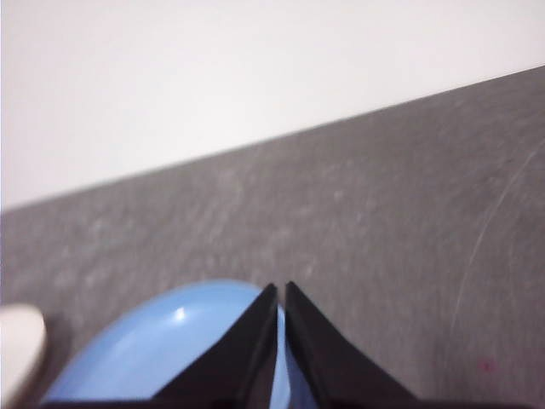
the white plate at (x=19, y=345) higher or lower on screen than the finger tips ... lower
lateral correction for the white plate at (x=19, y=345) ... left
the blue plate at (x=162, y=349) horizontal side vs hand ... left
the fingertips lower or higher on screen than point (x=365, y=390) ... higher
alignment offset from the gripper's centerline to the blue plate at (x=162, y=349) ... 9.9 centimeters to the left, then 16.0 centimeters down
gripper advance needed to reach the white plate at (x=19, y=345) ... 20.7 centimeters
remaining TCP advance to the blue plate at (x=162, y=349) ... 15.4 centimeters
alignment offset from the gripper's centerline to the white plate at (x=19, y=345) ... 26.4 centimeters to the left, then 20.3 centimeters down
